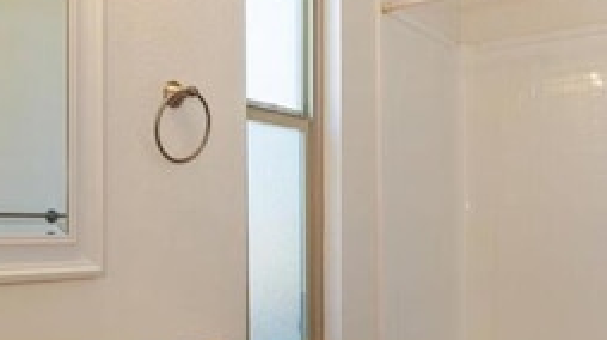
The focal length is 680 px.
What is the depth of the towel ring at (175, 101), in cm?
154.5
